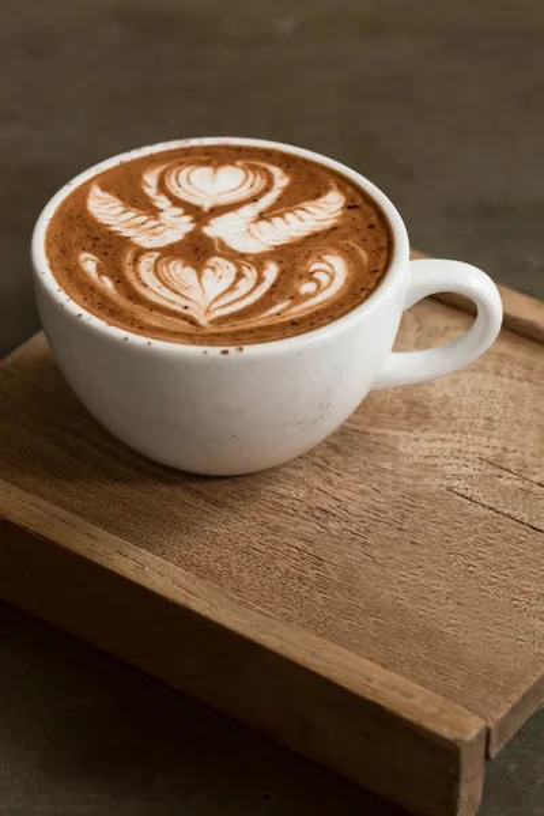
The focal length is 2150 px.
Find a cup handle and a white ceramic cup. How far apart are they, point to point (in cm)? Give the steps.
Cup handle: pixel (459, 347), depth ≈ 59.5 cm
White ceramic cup: pixel (261, 374), depth ≈ 55.4 cm
Offset in the image plane ≈ 5.5 cm
Depth offset = 59.5 - 55.4 = 4.1 cm
Straight-line distance = sqrt(offset in the image plane^2 + depth offset^2) = sqrt(5.5^2 + 4.1^2) = 6.9 cm
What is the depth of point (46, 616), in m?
0.601
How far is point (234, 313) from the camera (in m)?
0.567
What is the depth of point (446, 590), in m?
0.571
